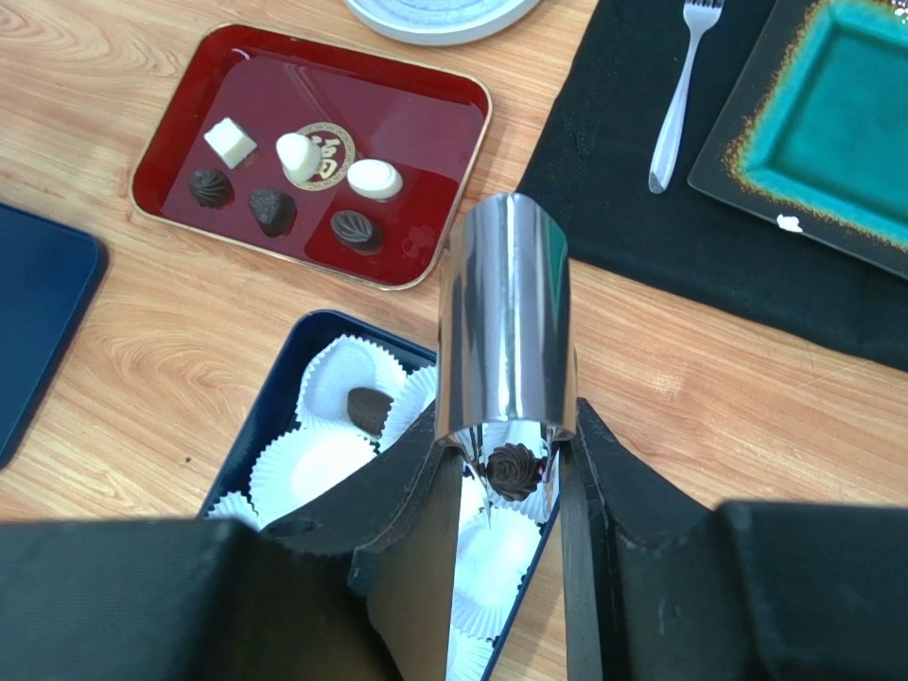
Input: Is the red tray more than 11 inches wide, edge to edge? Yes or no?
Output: no
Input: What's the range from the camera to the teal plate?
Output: Its depth is about 15.7 inches.
